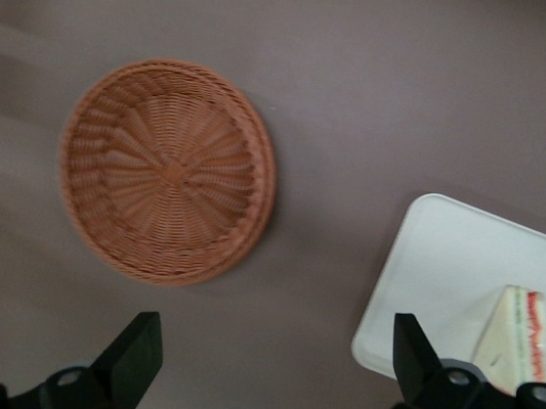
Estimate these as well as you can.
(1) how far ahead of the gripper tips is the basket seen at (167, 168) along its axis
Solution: 39.7 centimetres
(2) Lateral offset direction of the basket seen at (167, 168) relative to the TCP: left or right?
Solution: left
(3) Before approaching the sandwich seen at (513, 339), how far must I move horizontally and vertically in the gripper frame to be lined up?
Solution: 26.7 centimetres to the right, then 18.5 centimetres down
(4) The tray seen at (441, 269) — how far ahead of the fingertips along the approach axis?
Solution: 36.4 centimetres
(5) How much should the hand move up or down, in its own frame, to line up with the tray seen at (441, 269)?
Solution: 11.7 centimetres down
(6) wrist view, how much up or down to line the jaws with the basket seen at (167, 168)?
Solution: 2.0 centimetres up
